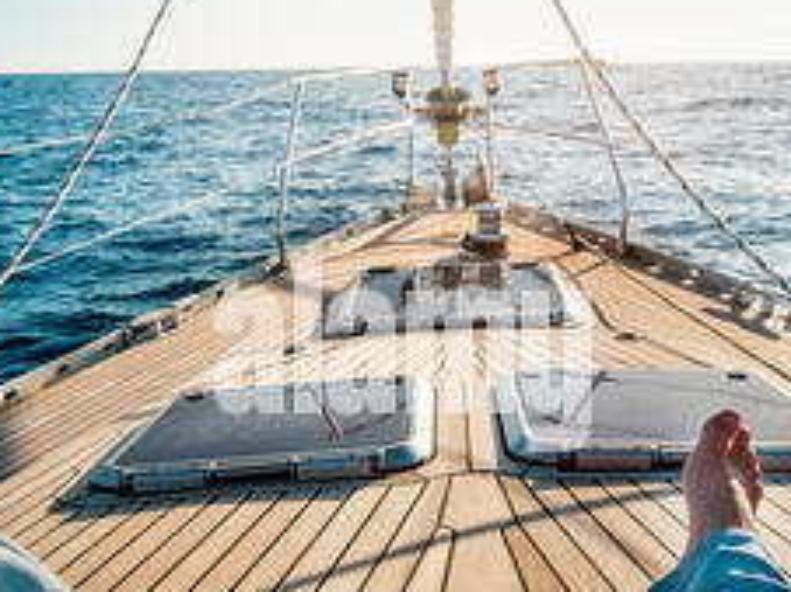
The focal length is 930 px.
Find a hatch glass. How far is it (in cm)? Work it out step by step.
Pixel: (453, 299)
Opposite edges: (327, 306), (575, 292)
Size in the image = sqrt((575 - 327)**2 + (306 - 292)**2) = 248 px
Physical size ~ 56.3 cm
Distance from the camera = focal length * physical size / size in the image = 930 * 56.3 / 248 = 211.1 cm
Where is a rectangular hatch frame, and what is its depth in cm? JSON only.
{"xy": [656, 418], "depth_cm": 140.4}
